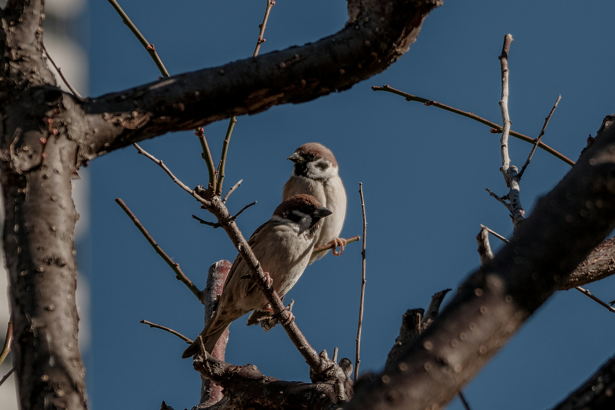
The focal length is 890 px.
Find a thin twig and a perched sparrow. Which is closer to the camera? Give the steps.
Thin twig: at (475, 117), depth ≈ 46.8 cm
Perched sparrow: at (273, 259), depth ≈ 58.2 cm
Compare the depths: 46.8 < 58.2
Closer to the camera: thin twig
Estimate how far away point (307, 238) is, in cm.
59.9
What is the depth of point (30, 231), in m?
0.334
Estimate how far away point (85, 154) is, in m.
0.352
